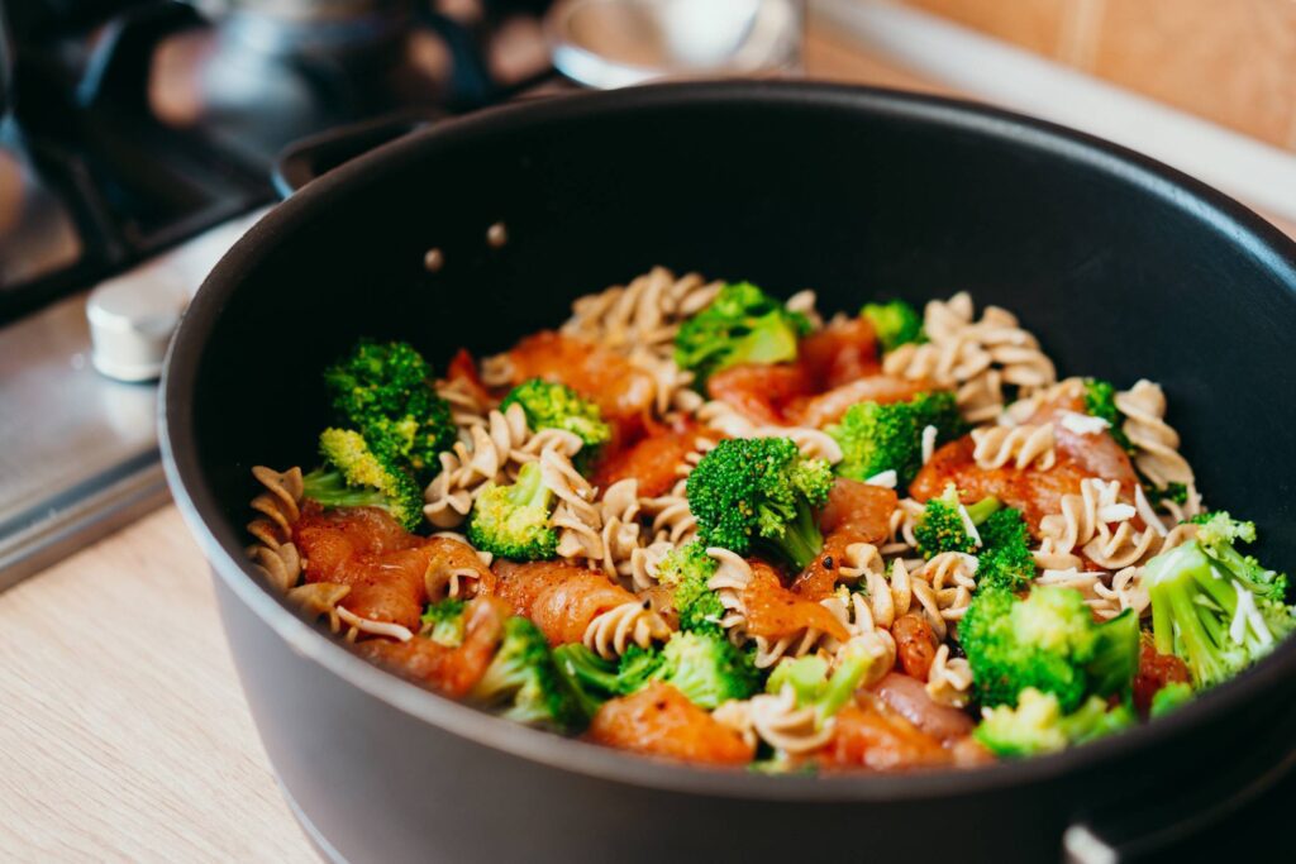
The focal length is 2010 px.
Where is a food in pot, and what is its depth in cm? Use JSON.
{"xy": [771, 533], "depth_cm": 48.0}
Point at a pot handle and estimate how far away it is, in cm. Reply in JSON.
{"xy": [342, 147], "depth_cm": 54.0}
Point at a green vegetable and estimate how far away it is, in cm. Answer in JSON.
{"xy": [1046, 648], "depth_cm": 42.8}
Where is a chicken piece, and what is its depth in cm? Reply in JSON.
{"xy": [1000, 481], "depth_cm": 51.5}
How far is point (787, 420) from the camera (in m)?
0.541
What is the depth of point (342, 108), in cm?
66.9
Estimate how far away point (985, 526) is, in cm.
50.4
